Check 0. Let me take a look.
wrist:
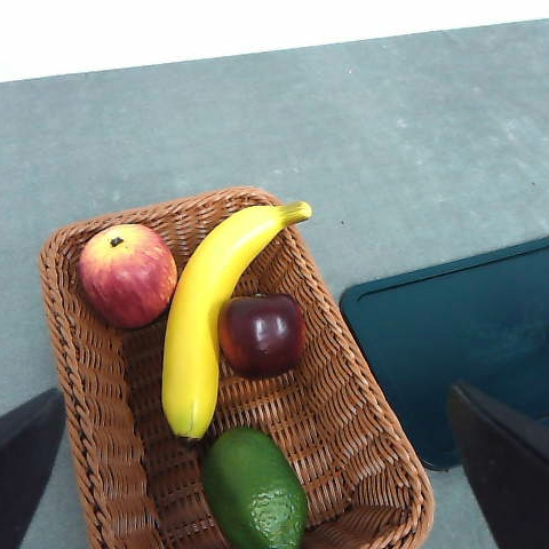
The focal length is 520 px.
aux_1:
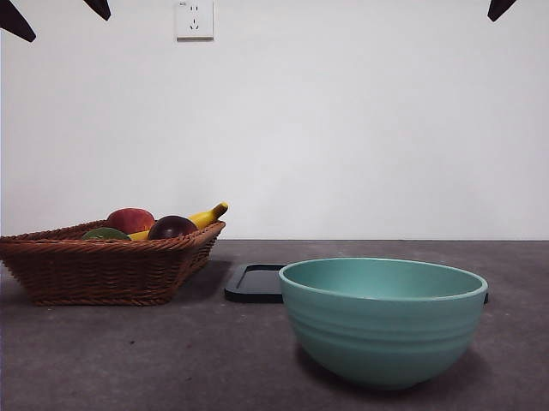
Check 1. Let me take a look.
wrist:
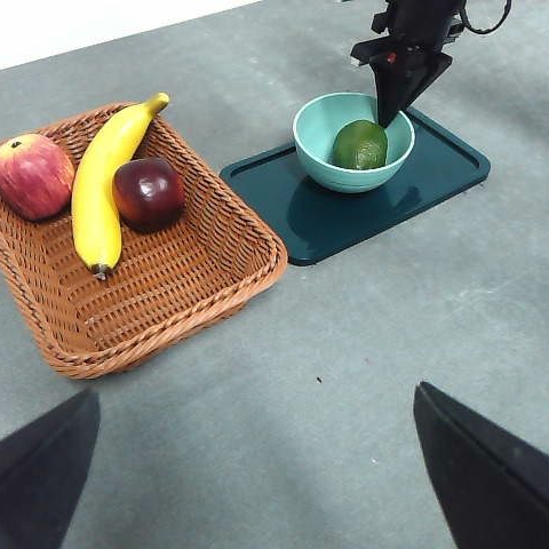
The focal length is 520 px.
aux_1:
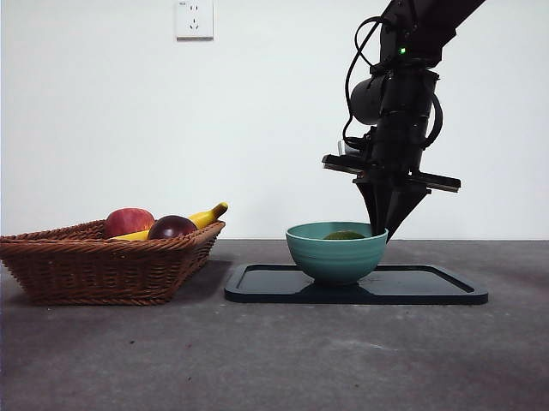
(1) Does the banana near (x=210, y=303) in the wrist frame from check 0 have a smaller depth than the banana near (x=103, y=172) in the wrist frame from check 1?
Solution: Yes.
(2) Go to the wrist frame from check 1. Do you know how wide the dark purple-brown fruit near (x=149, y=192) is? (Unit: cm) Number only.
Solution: 5.9
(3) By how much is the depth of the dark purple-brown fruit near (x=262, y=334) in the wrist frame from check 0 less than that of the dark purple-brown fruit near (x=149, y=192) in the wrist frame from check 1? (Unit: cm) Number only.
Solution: 10.0
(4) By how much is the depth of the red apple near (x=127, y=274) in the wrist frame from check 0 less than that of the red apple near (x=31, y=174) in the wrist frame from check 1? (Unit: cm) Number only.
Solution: 9.5
